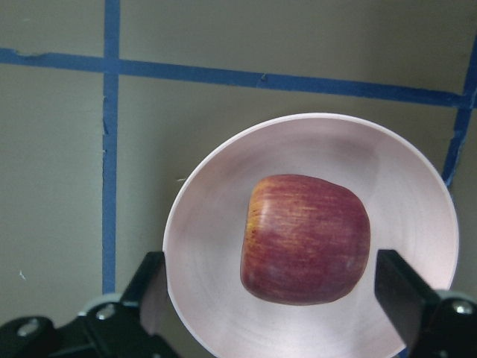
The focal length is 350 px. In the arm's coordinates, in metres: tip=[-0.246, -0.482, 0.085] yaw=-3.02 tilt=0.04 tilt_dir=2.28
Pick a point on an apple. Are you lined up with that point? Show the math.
Apple: pixel (307, 238)
Spot straight below the gripper: (267, 247)
Error right in the image: about 0.020 m
Error up in the image: about 0.005 m
Image right, in the arm's axes = (cos(yaw), sin(yaw)) = (cos(-3.02), sin(-3.02)) = (-0.993, -0.121)
Image up, in the arm's axes = (-sin(yaw), cos(yaw)) = (0.121, -0.993)
Move = error right * image right + error up * image up = 0.020 * (-0.993, -0.121) + 0.005 * (0.121, -0.993) = (-0.019, -0.007) m
New position = tip + move = (-0.246, -0.482) + (-0.019, -0.007) = (-0.265, -0.489) m
Distance to move = sqrt((-0.019)^2 + (-0.007)^2) = 0.02025 m
Lined up (within 0.02 m)? 0.02025 >= 0.02, so no
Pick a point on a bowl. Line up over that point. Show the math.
Bowl: pixel (346, 151)
Spot straight below the gripper: (267, 247)
Error right in the image: about 0.056 m
Error up in the image: about 0.037 m
Image right, in the arm's axes = (cos(yaw), sin(yaw)) = (cos(-3.02), sin(-3.02)) = (-0.993, -0.121)
Image up, in the arm's axes = (-sin(yaw), cos(yaw)) = (0.121, -0.993)
Move = error right * image right + error up * image up = 0.056 * (-0.993, -0.121) + 0.037 * (0.121, -0.993) = (-0.051, -0.044) m
New position = tip + move = (-0.246, -0.482) + (-0.051, -0.044) = (-0.297, -0.526) m
Distance to move = sqrt((-0.051)^2 + (-0.044)^2) = 0.067 m
Lined up already (within 0.02 m)? 0.067 >= 0.02, so no
